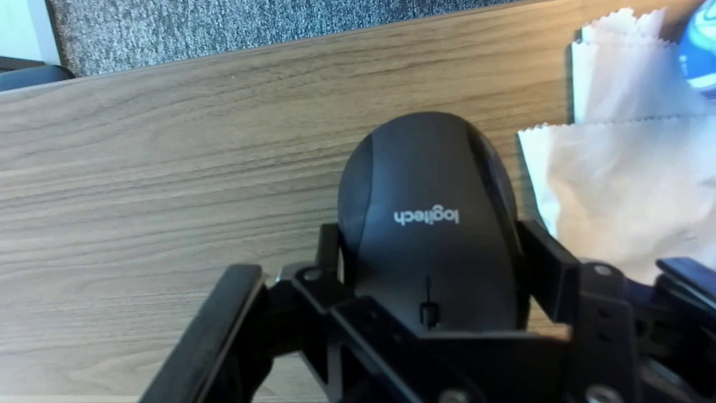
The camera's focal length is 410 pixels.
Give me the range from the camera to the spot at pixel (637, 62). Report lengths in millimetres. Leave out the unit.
193
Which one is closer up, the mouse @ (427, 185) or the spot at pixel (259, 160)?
mouse @ (427, 185)
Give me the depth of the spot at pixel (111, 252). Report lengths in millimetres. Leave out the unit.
279
